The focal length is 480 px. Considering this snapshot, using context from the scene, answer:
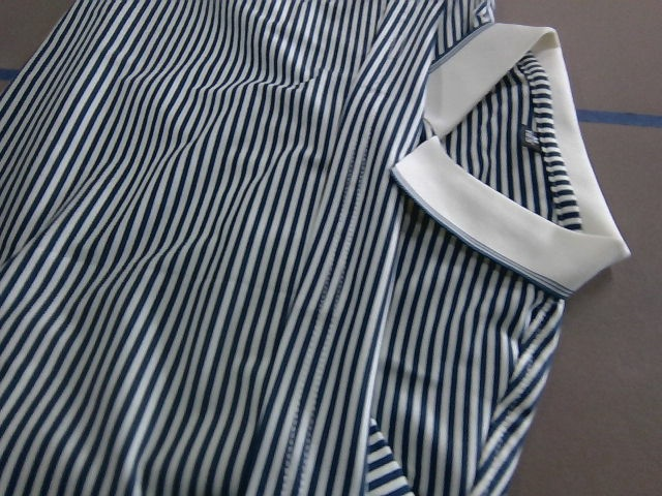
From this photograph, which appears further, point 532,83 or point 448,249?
point 532,83

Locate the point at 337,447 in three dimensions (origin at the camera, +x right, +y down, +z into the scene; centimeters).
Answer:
(0.2, 8.0, 19.1)

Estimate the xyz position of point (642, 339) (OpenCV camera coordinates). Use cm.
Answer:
(14.6, 4.4, 22.4)

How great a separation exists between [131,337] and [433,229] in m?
0.154

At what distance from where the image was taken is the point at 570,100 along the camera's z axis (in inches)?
11.17

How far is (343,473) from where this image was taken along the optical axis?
186mm

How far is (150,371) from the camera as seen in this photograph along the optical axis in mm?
210

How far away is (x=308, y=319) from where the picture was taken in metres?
0.217

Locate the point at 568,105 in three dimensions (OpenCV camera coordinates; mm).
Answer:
(139, -83, 282)

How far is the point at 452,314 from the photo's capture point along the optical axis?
0.225 meters

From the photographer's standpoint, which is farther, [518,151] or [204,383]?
[518,151]

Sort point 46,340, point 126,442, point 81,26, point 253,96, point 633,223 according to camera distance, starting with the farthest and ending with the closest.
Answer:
point 81,26, point 253,96, point 633,223, point 46,340, point 126,442

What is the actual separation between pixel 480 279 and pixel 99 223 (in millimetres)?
194

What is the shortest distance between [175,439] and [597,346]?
7.52 inches

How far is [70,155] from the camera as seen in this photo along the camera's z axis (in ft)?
0.877

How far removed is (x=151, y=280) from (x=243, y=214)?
55 mm

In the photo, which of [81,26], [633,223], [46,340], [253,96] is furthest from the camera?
[81,26]

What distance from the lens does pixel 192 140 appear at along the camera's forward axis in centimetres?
27.5

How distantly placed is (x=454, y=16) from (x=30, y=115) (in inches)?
10.86

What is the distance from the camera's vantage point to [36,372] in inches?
8.21

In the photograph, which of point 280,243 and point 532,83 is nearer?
point 280,243

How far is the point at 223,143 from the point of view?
0.895 feet

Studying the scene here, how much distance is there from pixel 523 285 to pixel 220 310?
5.71 inches
